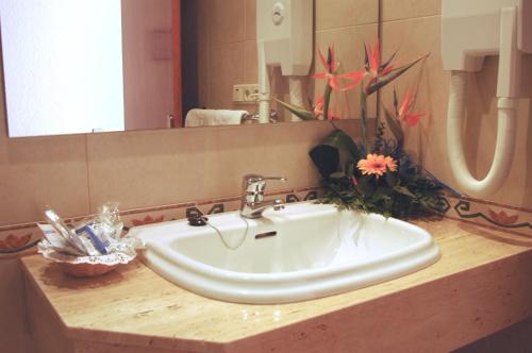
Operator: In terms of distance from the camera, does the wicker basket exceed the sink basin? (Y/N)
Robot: N
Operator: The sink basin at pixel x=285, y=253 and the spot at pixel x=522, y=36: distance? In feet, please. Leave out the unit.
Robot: 2.3
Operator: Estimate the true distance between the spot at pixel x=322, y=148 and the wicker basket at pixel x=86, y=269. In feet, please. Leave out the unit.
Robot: 2.4
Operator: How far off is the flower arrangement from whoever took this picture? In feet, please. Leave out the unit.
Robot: 6.5
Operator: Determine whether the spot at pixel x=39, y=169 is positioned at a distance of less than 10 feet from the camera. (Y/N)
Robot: Y
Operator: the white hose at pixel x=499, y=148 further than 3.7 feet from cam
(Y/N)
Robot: Y
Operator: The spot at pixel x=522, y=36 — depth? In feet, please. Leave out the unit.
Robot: 5.8
